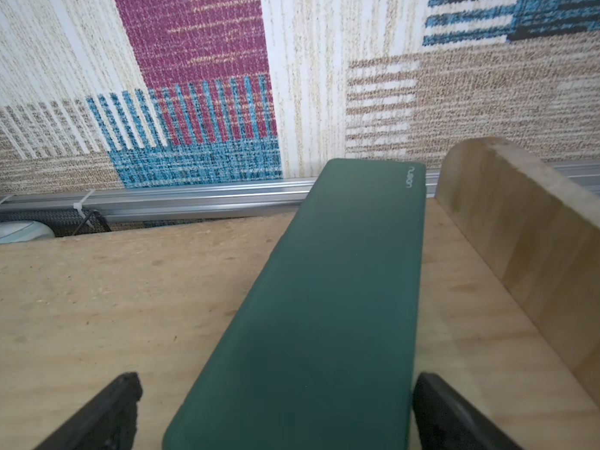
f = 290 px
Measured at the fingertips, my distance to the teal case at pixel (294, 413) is 0.8 cm.
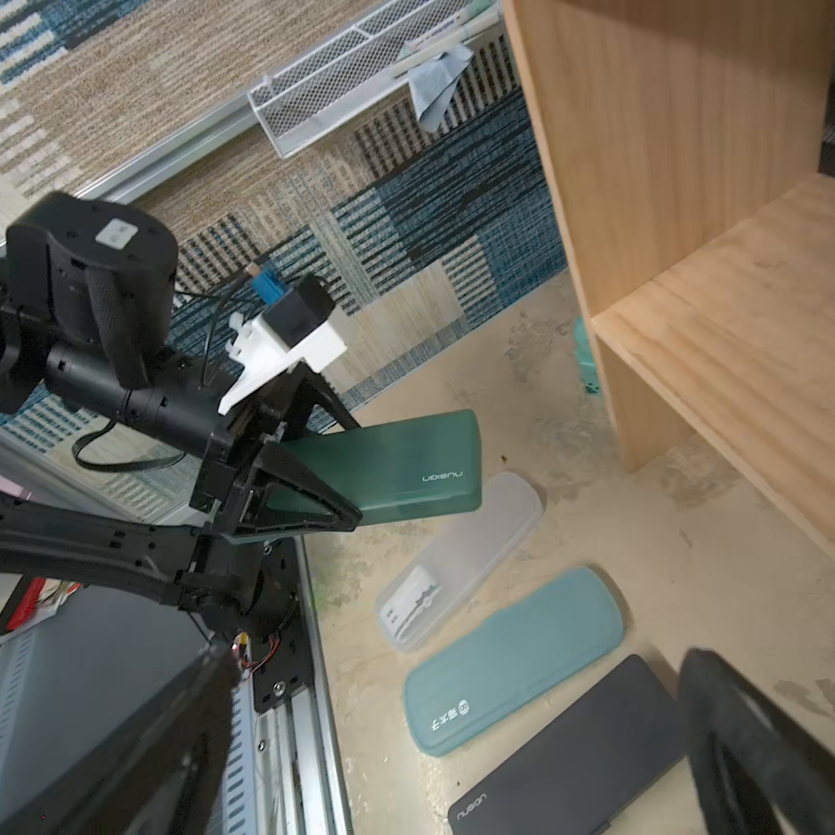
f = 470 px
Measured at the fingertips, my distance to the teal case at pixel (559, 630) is 38.4 cm.
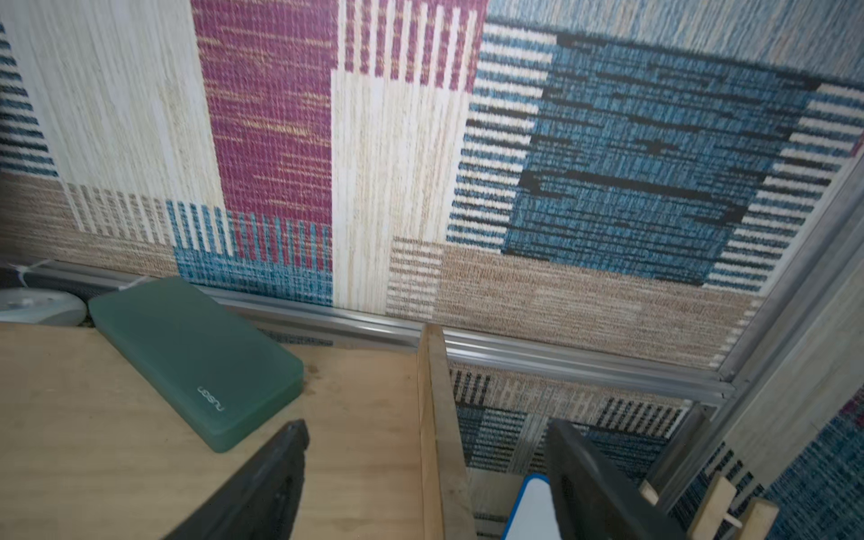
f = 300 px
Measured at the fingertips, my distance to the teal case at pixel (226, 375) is 19.3 cm.
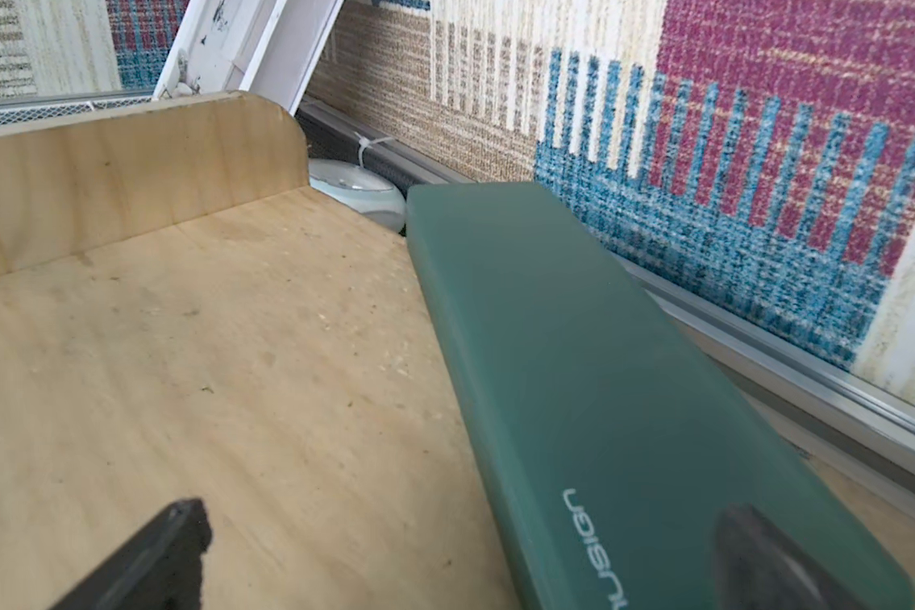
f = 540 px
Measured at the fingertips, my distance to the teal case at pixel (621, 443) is 5.3 cm.
